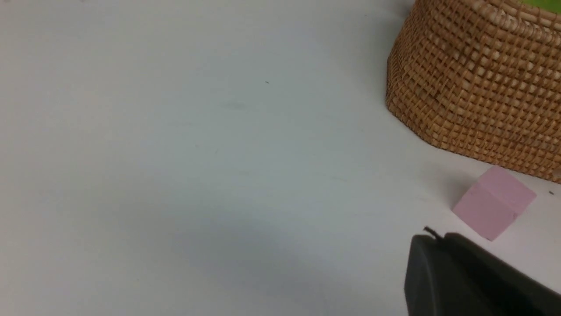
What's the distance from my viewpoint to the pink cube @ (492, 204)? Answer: Roughly 0.281 m from the viewpoint.
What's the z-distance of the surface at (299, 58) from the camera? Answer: 0.414 m or so.
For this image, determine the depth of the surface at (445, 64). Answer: Somewhere near 0.327 m.
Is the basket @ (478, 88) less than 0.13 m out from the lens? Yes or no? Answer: no
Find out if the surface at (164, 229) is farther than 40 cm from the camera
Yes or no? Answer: no
